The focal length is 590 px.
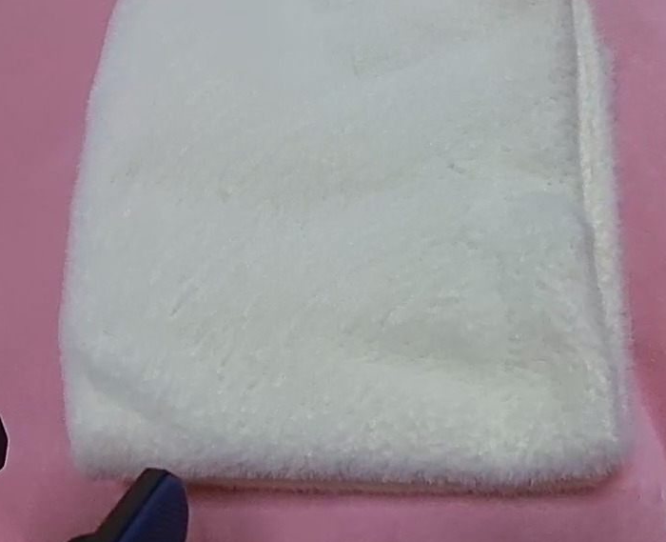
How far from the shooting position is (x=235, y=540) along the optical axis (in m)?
0.264

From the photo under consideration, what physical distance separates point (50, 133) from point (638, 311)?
421 mm

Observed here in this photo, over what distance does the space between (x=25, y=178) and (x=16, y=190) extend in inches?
0.44

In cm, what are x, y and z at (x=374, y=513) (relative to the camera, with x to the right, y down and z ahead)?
(1.6, 11.1, 25.0)

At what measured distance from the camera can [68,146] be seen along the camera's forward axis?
0.398m

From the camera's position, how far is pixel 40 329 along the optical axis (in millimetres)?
353

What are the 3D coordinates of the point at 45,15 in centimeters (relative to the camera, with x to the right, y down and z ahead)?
(-29.8, -25.3, 49.3)

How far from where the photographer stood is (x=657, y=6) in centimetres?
29.0

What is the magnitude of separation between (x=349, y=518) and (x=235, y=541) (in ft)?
0.201

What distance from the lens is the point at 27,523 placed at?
0.310 metres

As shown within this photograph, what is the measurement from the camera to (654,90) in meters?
0.274

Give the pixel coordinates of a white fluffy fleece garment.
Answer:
(345,230)

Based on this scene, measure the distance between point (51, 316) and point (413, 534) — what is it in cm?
26.3

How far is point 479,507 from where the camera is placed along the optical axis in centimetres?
23.8

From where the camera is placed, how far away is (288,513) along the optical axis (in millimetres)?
262

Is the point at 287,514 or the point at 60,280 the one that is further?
the point at 60,280
